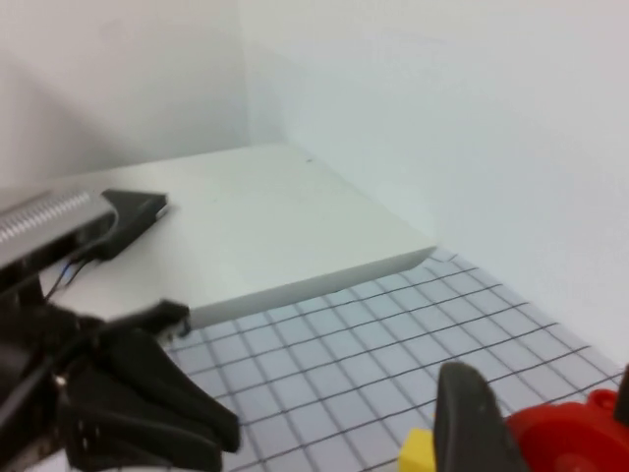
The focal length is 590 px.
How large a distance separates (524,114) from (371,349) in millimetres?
302

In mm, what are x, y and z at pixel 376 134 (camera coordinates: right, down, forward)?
(112, -178, 959)

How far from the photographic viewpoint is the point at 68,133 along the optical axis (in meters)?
1.362

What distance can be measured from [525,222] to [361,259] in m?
0.244

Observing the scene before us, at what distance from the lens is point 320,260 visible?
851 millimetres

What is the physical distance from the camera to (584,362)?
608 mm

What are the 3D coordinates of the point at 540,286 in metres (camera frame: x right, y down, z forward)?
(0.267, 0.049, 0.687)

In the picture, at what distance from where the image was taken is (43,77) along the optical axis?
4.194 feet

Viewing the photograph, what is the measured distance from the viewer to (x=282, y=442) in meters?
0.525

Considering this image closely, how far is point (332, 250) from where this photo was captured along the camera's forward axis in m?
0.879

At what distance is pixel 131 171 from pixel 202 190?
205 millimetres

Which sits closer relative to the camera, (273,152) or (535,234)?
(535,234)

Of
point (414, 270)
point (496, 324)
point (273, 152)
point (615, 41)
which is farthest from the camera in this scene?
point (273, 152)

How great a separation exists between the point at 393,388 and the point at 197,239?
466mm

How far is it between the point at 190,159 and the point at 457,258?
2.300ft

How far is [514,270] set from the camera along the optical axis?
28.42 inches

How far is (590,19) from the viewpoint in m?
0.540

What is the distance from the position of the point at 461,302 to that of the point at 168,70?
97.1 cm

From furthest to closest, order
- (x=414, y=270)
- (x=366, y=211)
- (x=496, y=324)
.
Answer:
1. (x=366, y=211)
2. (x=414, y=270)
3. (x=496, y=324)

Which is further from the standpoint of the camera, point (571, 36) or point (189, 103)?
point (189, 103)

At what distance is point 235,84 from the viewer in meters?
1.485

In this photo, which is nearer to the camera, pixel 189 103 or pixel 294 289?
pixel 294 289

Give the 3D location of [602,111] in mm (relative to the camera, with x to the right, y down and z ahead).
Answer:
(271, -122, 550)
